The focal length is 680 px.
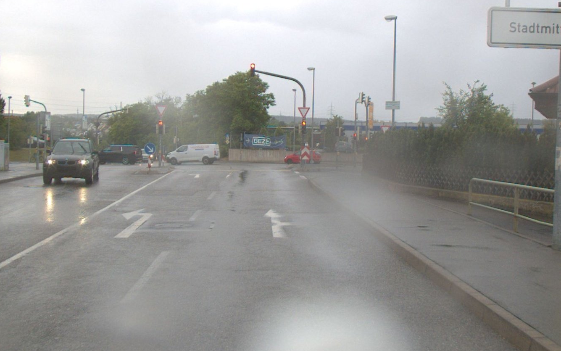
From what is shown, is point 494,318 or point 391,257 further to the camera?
point 391,257

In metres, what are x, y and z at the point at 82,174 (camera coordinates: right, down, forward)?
(-7.48, -0.03, 25.54)

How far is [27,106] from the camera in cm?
6386

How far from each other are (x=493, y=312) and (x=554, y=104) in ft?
35.5

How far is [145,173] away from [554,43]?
27923mm

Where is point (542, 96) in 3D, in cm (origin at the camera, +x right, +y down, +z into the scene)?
(618, -177, 1596)

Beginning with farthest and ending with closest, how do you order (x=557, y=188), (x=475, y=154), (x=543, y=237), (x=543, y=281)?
1. (x=475, y=154)
2. (x=557, y=188)
3. (x=543, y=237)
4. (x=543, y=281)

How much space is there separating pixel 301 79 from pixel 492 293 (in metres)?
39.2

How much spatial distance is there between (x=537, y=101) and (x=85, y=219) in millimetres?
10508

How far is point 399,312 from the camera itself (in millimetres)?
6283

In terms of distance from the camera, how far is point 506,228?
1126cm

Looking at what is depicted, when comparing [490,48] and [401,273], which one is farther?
[490,48]

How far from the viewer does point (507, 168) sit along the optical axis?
52.5 ft

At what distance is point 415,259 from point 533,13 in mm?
3479

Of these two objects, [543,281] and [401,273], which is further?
[401,273]

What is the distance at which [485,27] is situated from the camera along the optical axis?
9.01 metres

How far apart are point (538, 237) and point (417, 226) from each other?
6.27 feet

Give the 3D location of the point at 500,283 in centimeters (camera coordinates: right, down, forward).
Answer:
(224, 105, 697)

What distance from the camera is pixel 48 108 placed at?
66119mm

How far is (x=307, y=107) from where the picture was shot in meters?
45.1

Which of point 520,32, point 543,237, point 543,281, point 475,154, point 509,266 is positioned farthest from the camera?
point 475,154

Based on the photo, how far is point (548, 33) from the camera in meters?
8.93

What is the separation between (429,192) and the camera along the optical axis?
1817cm
